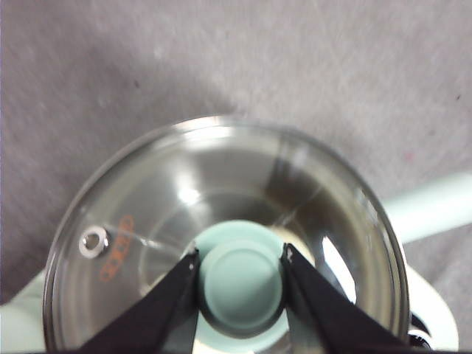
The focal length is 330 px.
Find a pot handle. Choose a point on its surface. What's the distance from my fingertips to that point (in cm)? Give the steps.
Where the fingertips would meet: at (244, 257), depth ≈ 12.3 cm
Pot handle: at (438, 206), depth ≈ 19.5 cm
Ahead = object depth - fingertip depth = 19.5 - 12.3 = 7.2 cm
Right of the fingertips ≈ 11.3 cm
Down from the fingertips ≈ -1.2 cm
Distance = √(ahead² + right² + down²) = √(7.2² + 11.3² + (-1.2)²) = 13.5 cm
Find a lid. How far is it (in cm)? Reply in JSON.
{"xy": [200, 173], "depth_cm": 16.5}
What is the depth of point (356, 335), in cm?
7.0
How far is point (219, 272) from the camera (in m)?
0.105
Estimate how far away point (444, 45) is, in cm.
35.7
